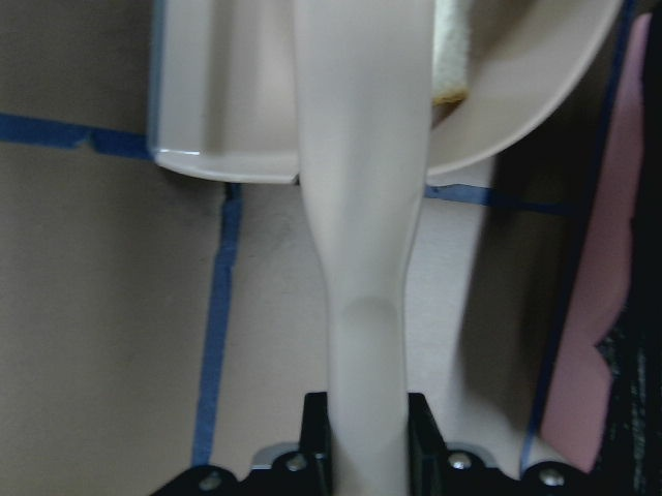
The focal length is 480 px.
Could you check if the spot at pixel column 333, row 17 is closer to the camera than 7 cm? (Y/N) N
camera to the spot at pixel column 25, row 398 distance pls
Measure in cm. 19.7
What depth would a depth sensor at the camera report for the spot at pixel column 187, row 197 in cm? 21.0
From where the camera sits, does the spot at pixel column 7, row 207 lie nearer than the spot at pixel column 599, row 247? (Y/N) Y
So how far away from us is the spot at pixel column 140, row 453 in this picture in cm? 22.3
Along the viewing direction, how far away is the spot at pixel column 69, row 332 in cm? 20.0
How far are the spot at pixel column 25, row 398 and the spot at pixel column 187, row 197 from each other in cm? 10.6
